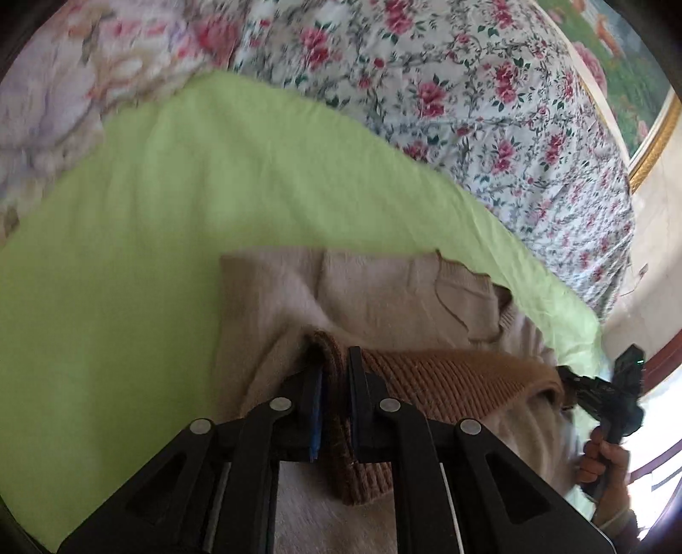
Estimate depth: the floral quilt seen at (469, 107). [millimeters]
approx. 226mm
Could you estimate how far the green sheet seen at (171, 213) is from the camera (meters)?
approx. 0.138m
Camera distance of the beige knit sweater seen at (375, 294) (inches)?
approx. 7.4in
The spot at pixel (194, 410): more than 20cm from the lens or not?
no
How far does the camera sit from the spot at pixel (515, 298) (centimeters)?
approx. 32.0cm
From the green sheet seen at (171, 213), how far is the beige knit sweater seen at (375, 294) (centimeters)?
approx. 15.2cm
